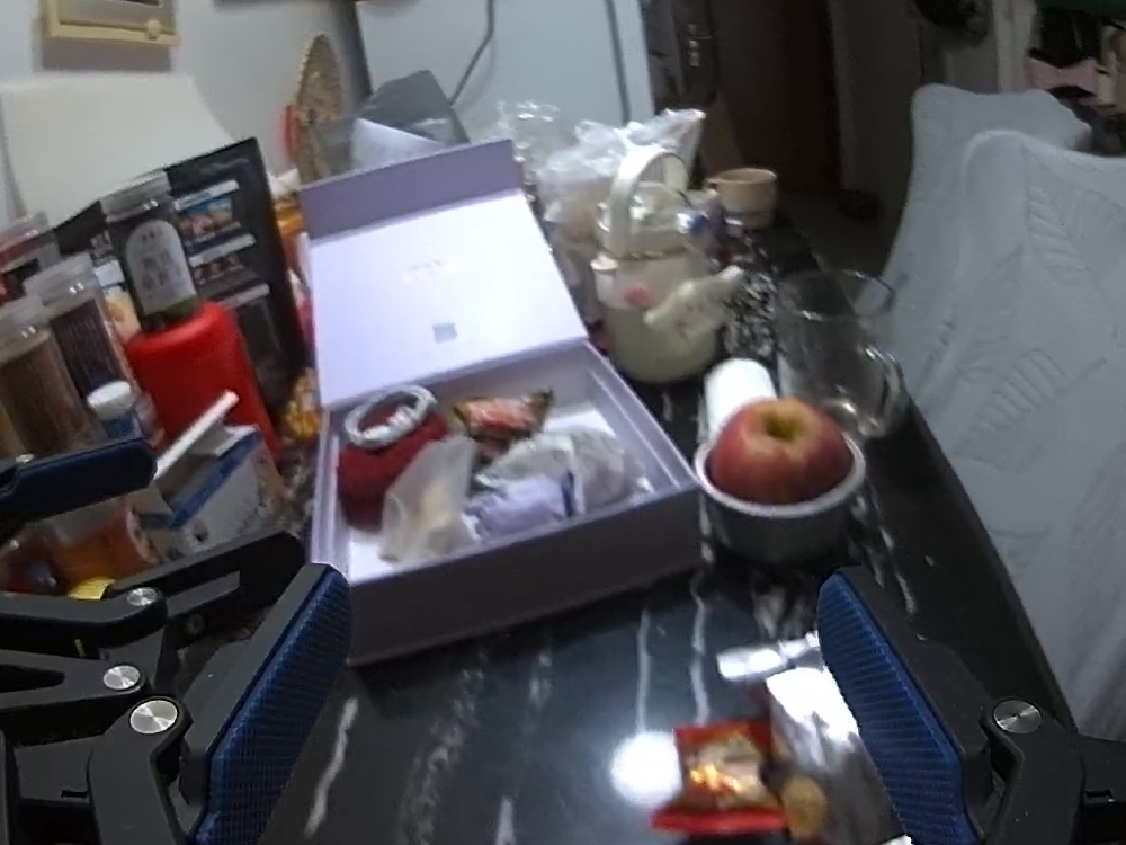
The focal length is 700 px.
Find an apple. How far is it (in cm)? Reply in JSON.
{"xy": [778, 452], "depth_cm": 35.0}
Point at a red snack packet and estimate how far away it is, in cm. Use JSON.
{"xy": [722, 797], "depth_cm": 22.8}
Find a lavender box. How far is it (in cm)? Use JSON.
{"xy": [440, 288], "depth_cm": 59.6}
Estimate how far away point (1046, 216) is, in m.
0.475
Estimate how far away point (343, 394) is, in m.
0.525
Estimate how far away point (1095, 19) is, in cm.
133.7
